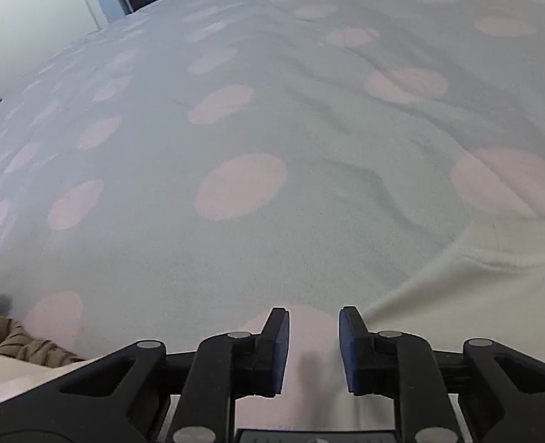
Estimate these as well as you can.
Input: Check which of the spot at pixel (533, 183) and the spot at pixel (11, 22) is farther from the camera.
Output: the spot at pixel (11, 22)
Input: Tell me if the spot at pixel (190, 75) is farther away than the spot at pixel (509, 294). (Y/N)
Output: Y
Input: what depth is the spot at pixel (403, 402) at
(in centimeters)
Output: 6.8 centimetres
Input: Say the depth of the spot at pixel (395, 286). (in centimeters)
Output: 20.2 centimetres
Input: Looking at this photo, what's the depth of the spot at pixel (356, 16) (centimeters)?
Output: 49.3 centimetres
